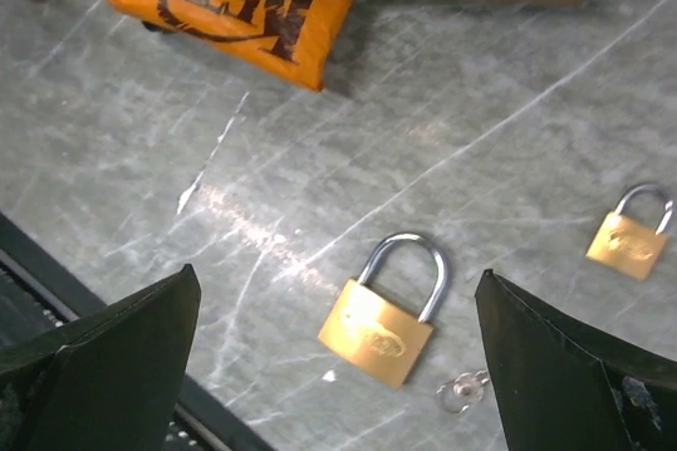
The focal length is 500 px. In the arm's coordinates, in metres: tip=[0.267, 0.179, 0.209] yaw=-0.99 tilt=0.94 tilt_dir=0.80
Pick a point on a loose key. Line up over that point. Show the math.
Loose key: pixel (462, 390)
Where the gripper would land: (431, 257)
Offset right in the image ~ 0.021 m
Offset up in the image ~ -0.089 m
Image right, in the arm's axes = (cos(yaw), sin(yaw)) = (cos(-0.99), sin(-0.99)) = (0.549, -0.836)
Image up, in the arm's axes = (-sin(yaw), cos(yaw)) = (0.836, 0.549)
Move = offset right * image right + offset up * image up = 0.021 * (0.549, -0.836) + (-0.089) * (0.836, 0.549) = (-0.063, -0.066) m
New position = tip + move = (0.267, 0.179) + (-0.063, -0.066) = (0.204, 0.113) m
Length of the move = sqrt((-0.063)**2 + (-0.066)**2) = 0.091 m
Lined up already (within 0.02 m)? 0.091 >= 0.02, so no
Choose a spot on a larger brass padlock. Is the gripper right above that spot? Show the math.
Larger brass padlock: pixel (382, 326)
Where the gripper would land: (431, 257)
Offset right in the image ~ -0.031 m
Offset up in the image ~ -0.045 m
Image right, in the arm's axes = (cos(yaw), sin(yaw)) = (cos(-0.99), sin(-0.99)) = (0.549, -0.836)
Image up, in the arm's axes = (-sin(yaw), cos(yaw)) = (0.836, 0.549)
Move = offset right * image right + offset up * image up = -0.031 * (0.549, -0.836) + (-0.045) * (0.836, 0.549) = (-0.055, 0.001) m
New position = tip + move = (0.267, 0.179) + (-0.055, 0.001) = (0.212, 0.180) m
Length of the move = sqrt((-0.055)**2 + 0.001**2) = 0.055 m
Lined up (within 0.02 m)? 0.055 >= 0.02, so no
